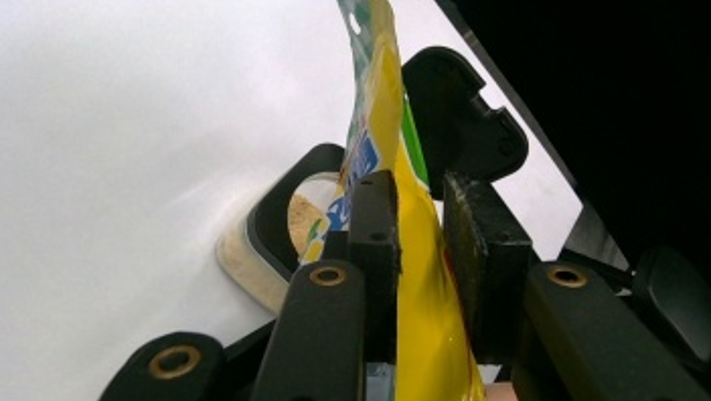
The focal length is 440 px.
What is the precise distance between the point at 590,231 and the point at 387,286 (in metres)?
1.68

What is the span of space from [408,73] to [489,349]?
0.15 metres

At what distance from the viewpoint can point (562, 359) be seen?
61 millimetres

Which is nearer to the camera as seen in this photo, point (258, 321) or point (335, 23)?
point (258, 321)

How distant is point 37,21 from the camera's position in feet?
0.85

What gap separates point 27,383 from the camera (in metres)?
0.21

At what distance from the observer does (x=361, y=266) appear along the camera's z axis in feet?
0.26

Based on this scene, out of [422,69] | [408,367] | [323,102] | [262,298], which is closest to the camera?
[408,367]

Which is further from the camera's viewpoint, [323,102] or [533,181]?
[533,181]

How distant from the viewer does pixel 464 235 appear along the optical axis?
0.09 m

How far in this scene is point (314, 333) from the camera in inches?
2.43

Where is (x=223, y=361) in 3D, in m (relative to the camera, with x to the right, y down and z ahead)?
(-0.018, 0.023, 0.062)

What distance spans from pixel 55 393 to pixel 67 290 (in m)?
0.05

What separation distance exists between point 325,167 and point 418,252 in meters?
0.14

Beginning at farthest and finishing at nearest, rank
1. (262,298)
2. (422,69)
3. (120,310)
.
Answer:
1. (262,298)
2. (120,310)
3. (422,69)

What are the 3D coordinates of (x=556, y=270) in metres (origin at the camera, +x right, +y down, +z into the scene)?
(0.035, 0.012, 0.075)

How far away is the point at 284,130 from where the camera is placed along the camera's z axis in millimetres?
323

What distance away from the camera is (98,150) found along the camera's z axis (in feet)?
0.84

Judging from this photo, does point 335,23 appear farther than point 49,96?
Yes

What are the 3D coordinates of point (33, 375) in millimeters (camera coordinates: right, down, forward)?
(-154, 84, 216)

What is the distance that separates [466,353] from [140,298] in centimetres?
21.5

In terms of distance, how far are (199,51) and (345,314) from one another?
28.7 cm

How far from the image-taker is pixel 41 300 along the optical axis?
8.88 inches
